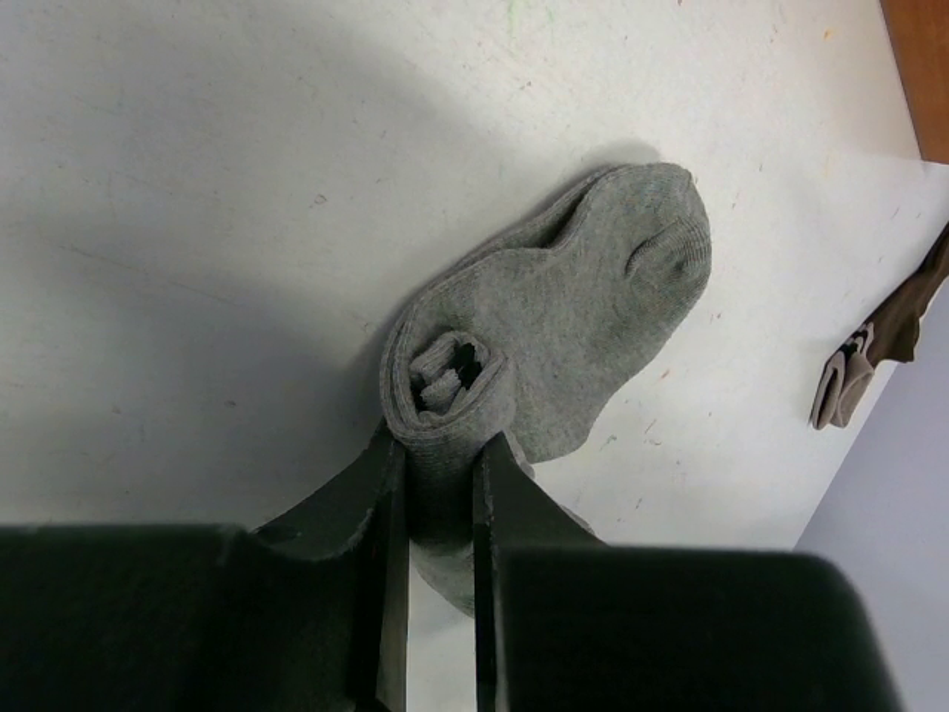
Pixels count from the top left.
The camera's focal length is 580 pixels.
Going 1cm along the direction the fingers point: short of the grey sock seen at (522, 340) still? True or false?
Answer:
true
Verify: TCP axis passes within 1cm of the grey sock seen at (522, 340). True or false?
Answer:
false
